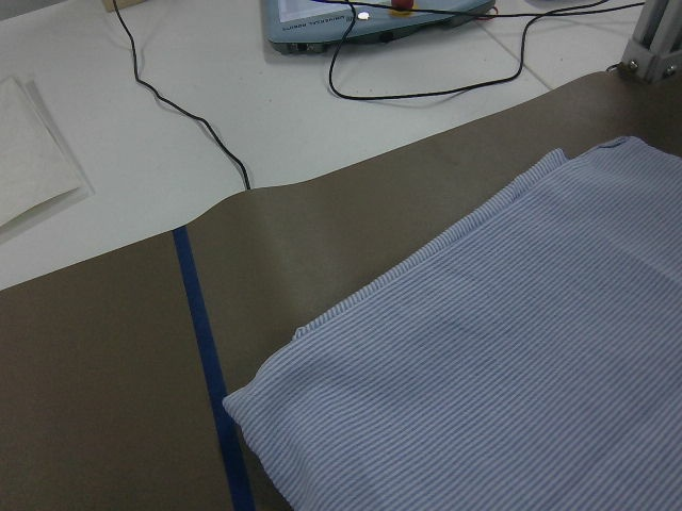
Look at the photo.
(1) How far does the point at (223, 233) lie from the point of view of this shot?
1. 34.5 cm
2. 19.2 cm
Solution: 1. 34.5 cm
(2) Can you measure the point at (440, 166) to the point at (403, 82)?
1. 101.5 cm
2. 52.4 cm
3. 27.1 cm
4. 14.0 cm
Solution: 3. 27.1 cm
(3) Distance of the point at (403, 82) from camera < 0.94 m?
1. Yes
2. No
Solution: 1. Yes
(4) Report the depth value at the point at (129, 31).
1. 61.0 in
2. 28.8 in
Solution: 2. 28.8 in
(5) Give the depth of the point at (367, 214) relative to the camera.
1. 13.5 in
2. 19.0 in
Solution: 1. 13.5 in
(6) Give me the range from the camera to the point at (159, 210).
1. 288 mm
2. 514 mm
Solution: 2. 514 mm
